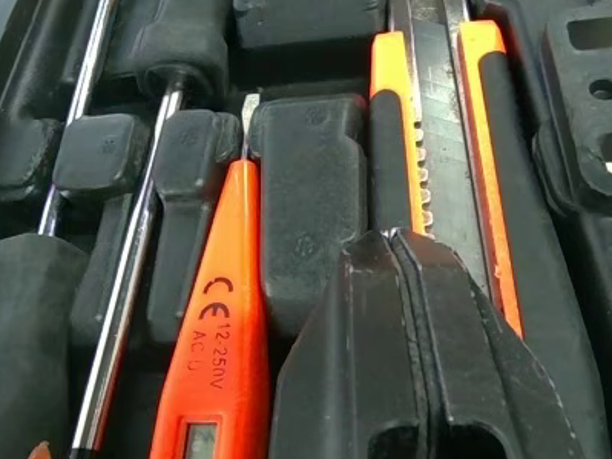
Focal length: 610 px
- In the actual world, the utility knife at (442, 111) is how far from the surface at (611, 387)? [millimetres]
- They're about 61 mm apart.
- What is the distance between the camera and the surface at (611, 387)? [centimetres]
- It's 9.2 cm away.
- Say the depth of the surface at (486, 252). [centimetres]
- Its depth is about 10.5 cm.
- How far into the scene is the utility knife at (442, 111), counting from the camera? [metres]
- Depth: 0.122 m.
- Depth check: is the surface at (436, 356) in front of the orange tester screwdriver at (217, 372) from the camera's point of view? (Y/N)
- Y
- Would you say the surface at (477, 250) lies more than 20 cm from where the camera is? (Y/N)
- N
